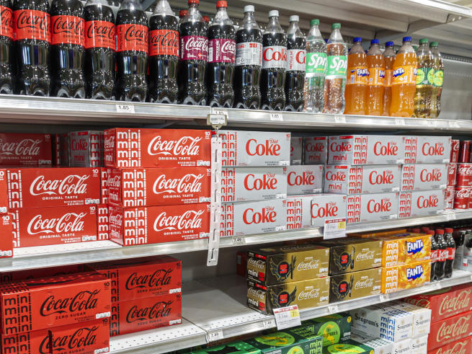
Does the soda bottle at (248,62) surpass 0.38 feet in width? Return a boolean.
False
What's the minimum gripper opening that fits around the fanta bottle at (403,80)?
~0.3 feet.
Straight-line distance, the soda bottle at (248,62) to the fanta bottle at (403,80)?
~2.2 feet.
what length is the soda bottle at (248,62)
~1.0 feet.
